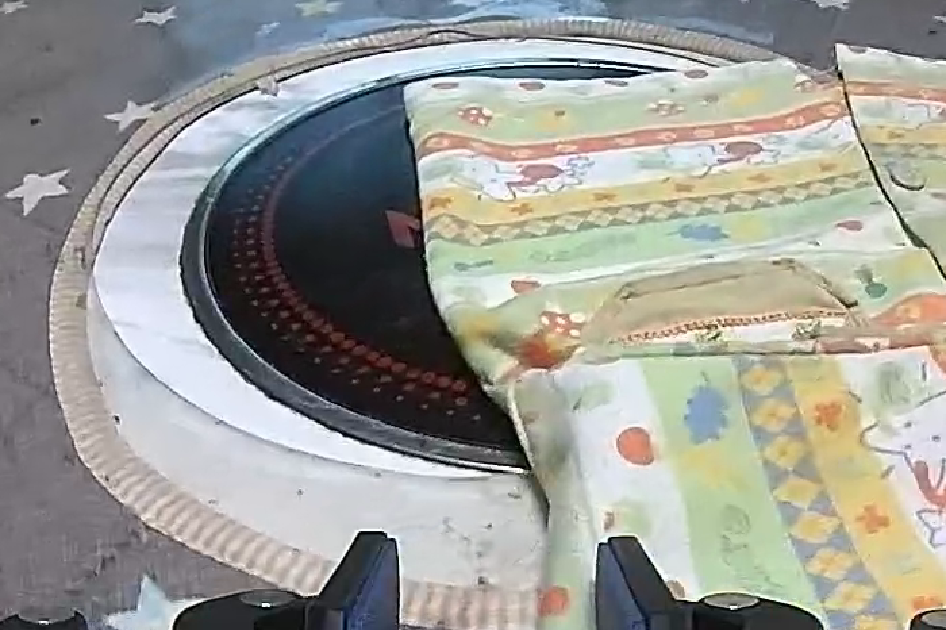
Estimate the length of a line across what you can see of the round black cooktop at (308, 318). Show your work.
Actual size ≈ 6.1 cm
Endpoints: (217, 346), (426, 282)
Size in pixels = √((426 − 217)² + (346 − 282)²) = 219 px
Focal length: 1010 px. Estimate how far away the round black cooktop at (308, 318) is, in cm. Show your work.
Depth = focal length × actual size ÷ size in pixels = 1010 × 6.1 ÷ 219 = 28.1 cm
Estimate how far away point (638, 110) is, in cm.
36.3
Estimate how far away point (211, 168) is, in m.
0.334
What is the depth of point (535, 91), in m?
0.371
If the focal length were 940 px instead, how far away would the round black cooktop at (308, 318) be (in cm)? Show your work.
Depth = focal length × actual size ÷ size in pixels = 940 × 6.1 ÷ 219 = 26.2 cm
